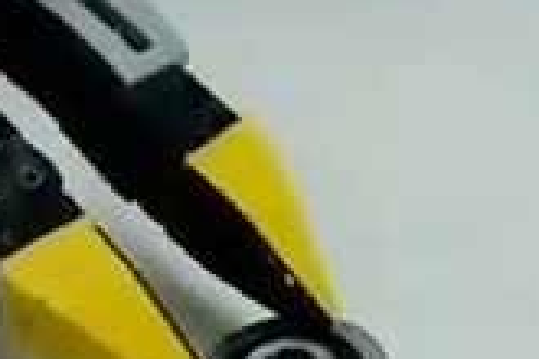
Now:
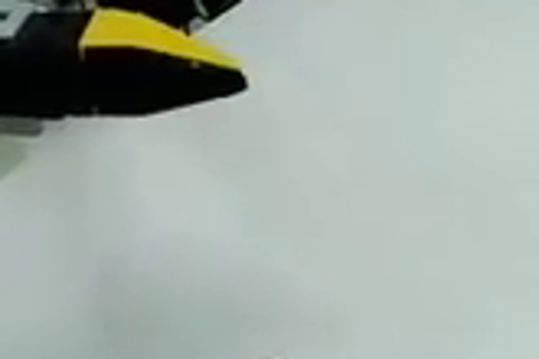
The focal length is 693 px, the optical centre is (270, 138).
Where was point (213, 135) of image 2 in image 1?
hidden
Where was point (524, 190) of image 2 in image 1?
hidden
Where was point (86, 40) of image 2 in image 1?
moved
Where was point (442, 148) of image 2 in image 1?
hidden
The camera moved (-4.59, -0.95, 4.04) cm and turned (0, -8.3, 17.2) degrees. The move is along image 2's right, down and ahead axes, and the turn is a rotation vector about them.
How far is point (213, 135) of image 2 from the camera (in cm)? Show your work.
Match in image 1: hidden, so can't triangulate
Depth ≈ 36.0 cm
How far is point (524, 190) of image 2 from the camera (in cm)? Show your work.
Match in image 1: hidden, so can't triangulate
Depth ≈ 20.3 cm
